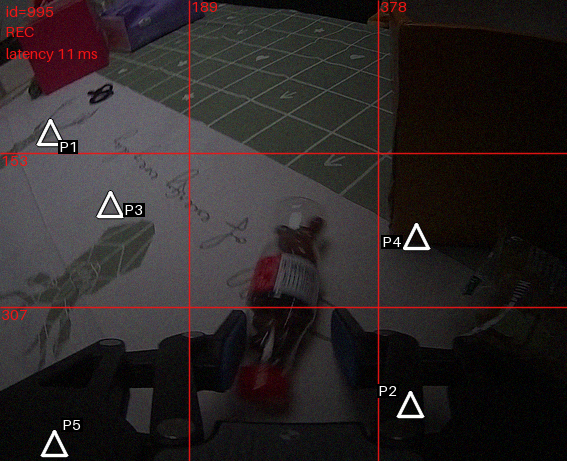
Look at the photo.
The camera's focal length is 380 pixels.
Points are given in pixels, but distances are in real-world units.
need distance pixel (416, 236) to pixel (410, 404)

12.9 centimetres

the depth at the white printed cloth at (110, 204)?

25.4 centimetres

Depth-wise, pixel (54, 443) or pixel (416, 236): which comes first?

pixel (54, 443)

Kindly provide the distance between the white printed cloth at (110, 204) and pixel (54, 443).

22.9 centimetres

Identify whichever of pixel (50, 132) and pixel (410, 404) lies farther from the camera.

pixel (50, 132)

